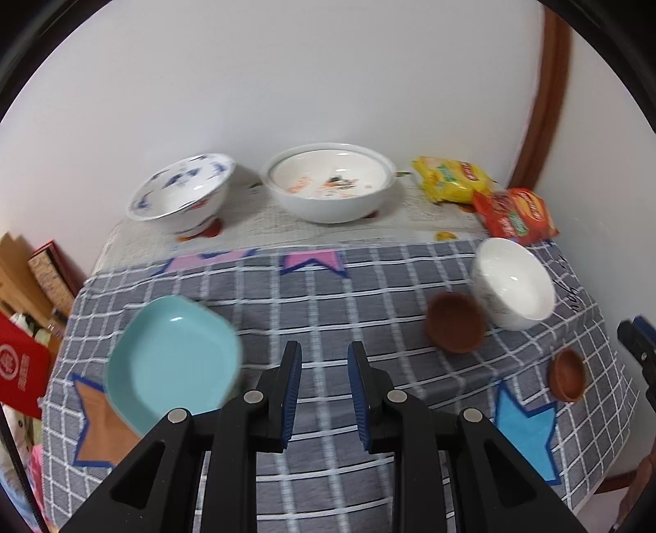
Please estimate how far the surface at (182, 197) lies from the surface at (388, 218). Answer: Roughly 36.2 cm
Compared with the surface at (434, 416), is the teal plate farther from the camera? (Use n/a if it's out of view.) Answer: Yep
